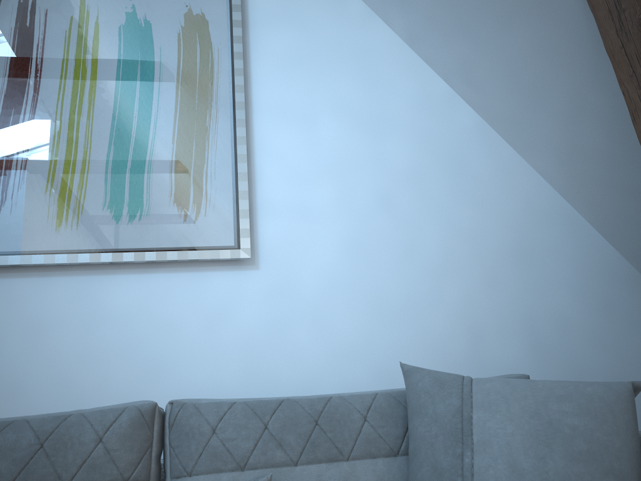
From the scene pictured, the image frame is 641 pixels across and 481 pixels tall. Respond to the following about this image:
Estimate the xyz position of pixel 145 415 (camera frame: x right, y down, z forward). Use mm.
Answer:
(-396, 396, 1256)

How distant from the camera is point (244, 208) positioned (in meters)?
2.02

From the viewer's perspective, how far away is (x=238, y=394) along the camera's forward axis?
6.17 ft

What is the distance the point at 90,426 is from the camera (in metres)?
1.21

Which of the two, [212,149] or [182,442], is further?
[212,149]

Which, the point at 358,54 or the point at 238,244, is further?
the point at 358,54

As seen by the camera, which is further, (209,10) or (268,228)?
(209,10)

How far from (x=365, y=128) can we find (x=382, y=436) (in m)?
1.31

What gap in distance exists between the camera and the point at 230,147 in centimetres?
207

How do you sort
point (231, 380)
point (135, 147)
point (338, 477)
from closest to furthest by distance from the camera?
point (338, 477) → point (231, 380) → point (135, 147)

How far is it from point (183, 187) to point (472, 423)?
1.32 metres

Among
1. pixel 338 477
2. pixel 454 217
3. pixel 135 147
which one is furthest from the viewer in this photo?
pixel 454 217

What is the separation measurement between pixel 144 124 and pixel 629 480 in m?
1.81

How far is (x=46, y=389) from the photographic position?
1.78 meters

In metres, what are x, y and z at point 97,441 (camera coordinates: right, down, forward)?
(-0.48, 0.43, 1.20)

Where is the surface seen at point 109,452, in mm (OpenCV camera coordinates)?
(-453, 454, 1189)

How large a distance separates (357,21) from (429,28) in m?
0.33

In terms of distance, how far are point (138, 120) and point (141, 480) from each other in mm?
1307

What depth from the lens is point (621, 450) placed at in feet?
3.46

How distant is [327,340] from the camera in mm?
1982

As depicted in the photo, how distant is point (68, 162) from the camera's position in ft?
6.41

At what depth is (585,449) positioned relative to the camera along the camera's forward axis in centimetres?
105

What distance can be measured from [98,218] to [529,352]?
64.8 inches
